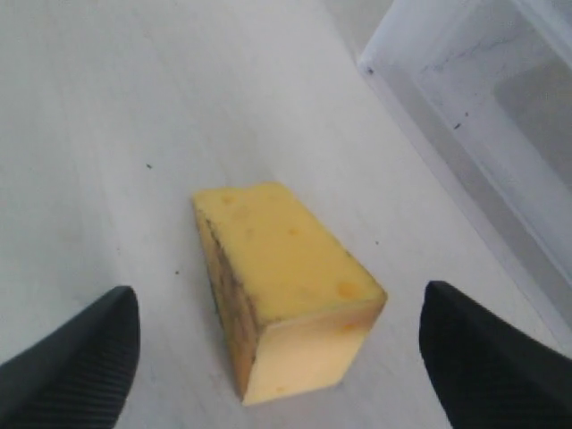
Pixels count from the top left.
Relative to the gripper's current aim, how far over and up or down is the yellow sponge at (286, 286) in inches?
0.0 in to the right, then 0.5 in up

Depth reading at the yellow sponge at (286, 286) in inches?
4.3 in

